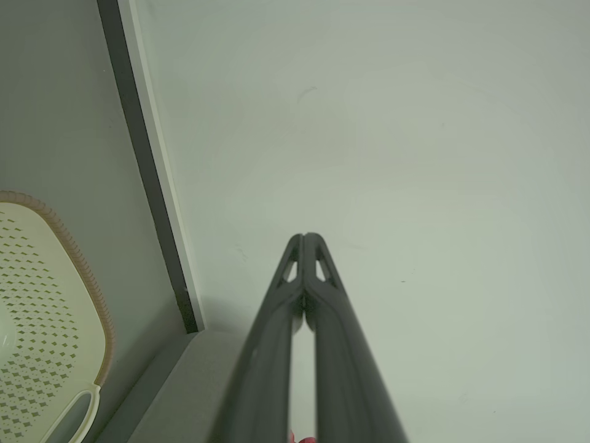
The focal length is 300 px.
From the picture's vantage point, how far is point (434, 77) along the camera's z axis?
0.324 meters

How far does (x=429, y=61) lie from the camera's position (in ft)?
1.051

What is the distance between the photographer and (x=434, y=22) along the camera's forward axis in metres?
0.307

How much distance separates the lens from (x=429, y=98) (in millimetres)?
333

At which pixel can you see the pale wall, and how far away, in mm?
(460,153), 346 mm

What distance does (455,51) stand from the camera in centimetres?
31.2
